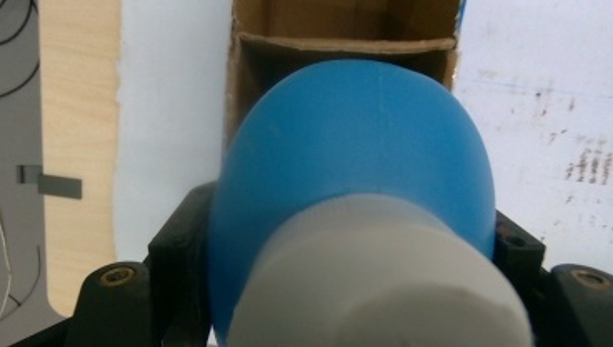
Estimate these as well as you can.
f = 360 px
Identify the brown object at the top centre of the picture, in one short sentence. It is an open cardboard box with a divider.
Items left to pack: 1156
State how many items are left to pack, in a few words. 1156 items
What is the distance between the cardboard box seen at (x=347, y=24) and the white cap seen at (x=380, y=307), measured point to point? Roughly 29.8 cm
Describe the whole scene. A black gripper holds a rounded blue object with a white cap-like part close to the camera. Behind it is an open cardboard box with a divider, flanked by white surfaces. On the left are a light wooden edge and a grey area with some thin cables.
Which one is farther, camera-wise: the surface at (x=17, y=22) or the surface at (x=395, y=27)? The surface at (x=17, y=22)
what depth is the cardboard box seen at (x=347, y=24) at Roughly 30.8 cm
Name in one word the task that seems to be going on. Packing
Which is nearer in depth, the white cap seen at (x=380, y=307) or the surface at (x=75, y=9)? The white cap seen at (x=380, y=307)
